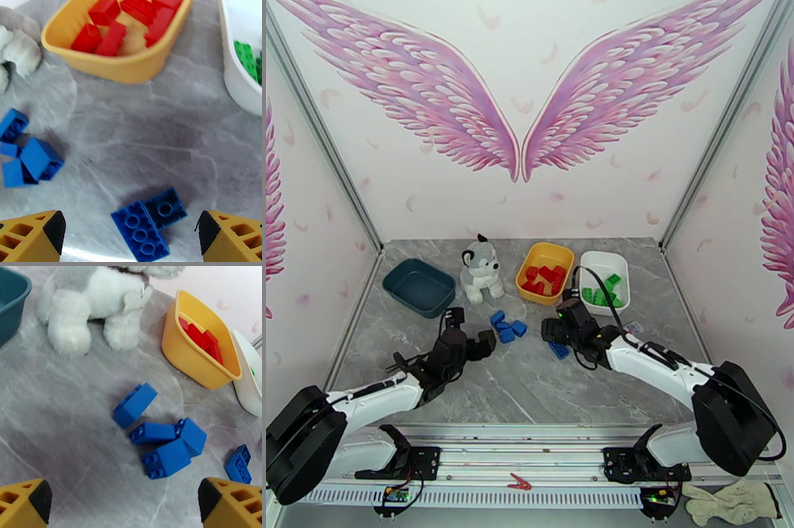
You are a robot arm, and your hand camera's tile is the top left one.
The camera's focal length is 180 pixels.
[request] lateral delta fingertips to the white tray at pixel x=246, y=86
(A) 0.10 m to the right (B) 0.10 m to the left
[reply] A
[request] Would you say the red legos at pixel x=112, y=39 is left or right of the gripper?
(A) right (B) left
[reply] B
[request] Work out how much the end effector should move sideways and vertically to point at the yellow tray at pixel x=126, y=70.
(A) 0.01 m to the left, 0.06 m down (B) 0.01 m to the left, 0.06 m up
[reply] B
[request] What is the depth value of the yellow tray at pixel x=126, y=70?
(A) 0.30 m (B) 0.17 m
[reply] B
